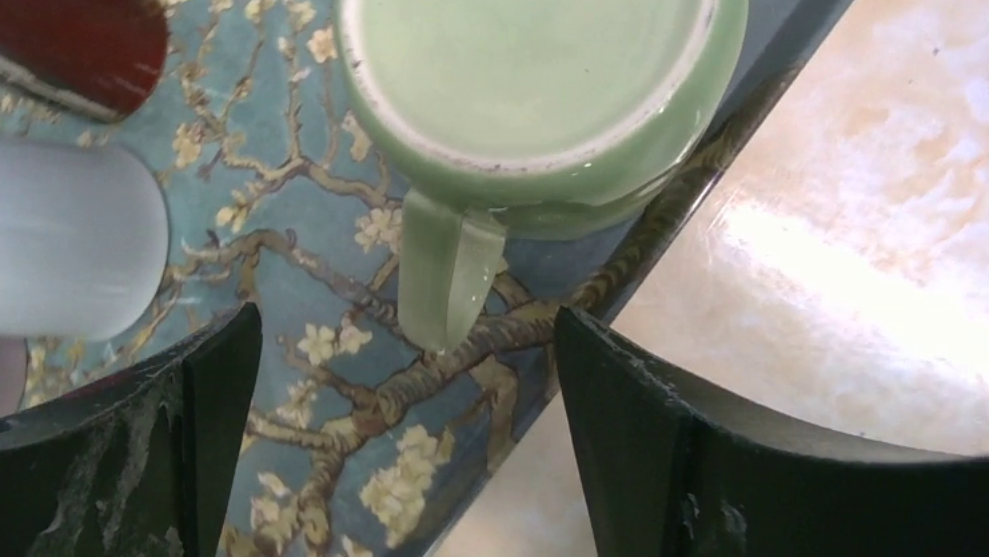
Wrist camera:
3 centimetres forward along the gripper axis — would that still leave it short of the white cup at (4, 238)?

yep

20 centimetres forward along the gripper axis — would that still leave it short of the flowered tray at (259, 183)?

nope

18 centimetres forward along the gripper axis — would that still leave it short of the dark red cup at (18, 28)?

nope

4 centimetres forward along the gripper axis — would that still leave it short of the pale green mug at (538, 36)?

nope

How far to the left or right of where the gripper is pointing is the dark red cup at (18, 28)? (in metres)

0.138 metres to the left to line up with the dark red cup at (18, 28).

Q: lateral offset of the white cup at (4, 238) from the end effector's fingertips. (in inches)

Looks like 5.3 inches to the left.

